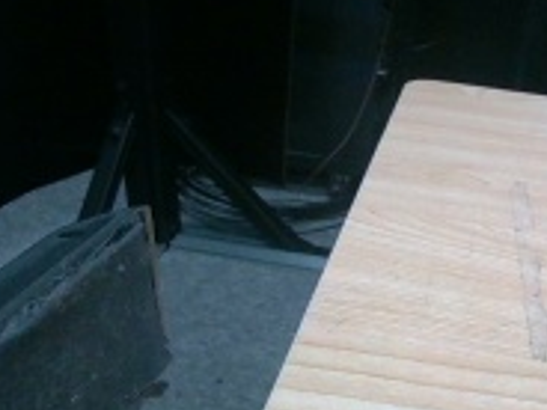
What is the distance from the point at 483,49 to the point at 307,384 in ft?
3.940

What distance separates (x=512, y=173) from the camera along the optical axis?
1.203 feet

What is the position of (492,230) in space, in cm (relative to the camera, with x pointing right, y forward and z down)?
(11.0, 31.1, 1.3)

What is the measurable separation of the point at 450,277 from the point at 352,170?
44.72 inches

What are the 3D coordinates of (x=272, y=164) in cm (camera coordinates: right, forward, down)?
(0.4, 140.6, -8.5)

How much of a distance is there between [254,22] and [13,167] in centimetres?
49.9

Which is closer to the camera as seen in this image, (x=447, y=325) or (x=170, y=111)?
(x=447, y=325)

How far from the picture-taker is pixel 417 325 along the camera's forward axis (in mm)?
247

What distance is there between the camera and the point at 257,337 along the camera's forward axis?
107.1 cm

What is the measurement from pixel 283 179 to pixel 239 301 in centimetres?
35.4

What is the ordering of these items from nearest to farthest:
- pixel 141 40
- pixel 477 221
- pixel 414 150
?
pixel 477 221
pixel 414 150
pixel 141 40

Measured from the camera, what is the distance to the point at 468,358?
0.229 m

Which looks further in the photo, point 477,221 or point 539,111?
point 539,111

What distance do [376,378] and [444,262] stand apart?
84 millimetres

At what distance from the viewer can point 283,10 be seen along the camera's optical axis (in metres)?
1.288

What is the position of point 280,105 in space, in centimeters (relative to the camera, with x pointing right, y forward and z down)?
(2.2, 136.3, -20.6)

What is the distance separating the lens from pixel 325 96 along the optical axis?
4.448ft

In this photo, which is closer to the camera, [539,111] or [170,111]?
[539,111]

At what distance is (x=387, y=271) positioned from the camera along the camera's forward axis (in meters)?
0.279

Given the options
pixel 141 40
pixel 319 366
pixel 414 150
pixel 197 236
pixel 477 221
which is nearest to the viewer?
pixel 319 366

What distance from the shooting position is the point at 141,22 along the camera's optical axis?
0.977 meters

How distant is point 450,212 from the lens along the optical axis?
327 millimetres

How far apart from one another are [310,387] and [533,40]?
1.222 m
